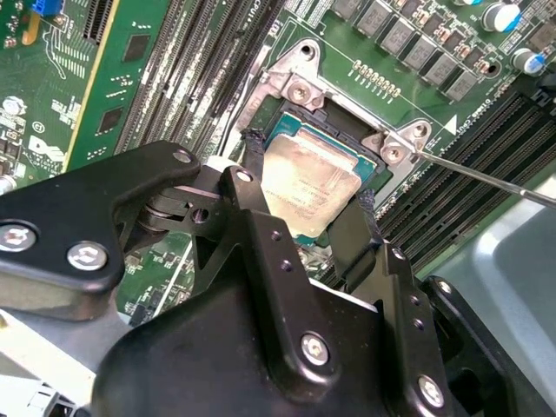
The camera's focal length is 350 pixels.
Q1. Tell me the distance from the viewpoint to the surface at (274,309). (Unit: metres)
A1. Looks like 0.066m.

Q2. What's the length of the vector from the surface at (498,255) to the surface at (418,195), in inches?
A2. Around 1.9in.

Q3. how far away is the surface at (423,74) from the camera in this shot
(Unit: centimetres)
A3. Estimated at 12.7cm.

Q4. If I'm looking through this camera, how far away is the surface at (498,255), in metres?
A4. Approximately 0.159m.

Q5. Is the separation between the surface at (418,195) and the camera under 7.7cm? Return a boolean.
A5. false

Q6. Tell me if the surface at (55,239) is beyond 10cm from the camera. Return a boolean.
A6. false

